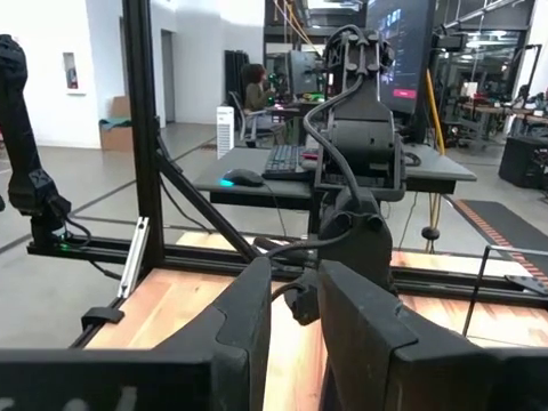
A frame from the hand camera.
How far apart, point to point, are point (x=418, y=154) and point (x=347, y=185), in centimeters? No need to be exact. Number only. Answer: 92
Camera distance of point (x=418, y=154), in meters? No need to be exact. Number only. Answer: 1.15
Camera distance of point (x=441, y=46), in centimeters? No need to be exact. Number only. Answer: 112
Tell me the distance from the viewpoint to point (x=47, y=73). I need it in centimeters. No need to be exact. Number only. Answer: 452
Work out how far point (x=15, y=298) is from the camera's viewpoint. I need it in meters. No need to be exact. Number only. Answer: 1.93
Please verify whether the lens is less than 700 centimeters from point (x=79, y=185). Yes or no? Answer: yes
